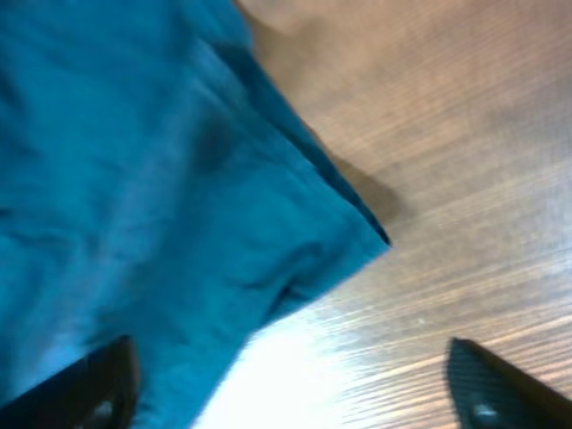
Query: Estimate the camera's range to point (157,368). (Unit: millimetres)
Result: 280 millimetres
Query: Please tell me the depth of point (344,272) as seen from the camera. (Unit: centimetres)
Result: 23.1 centimetres
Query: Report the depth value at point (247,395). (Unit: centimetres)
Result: 27.9 centimetres
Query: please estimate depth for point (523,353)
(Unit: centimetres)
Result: 21.9 centimetres
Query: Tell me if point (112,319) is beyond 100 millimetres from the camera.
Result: yes
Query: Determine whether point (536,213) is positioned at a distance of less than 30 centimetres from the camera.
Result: yes
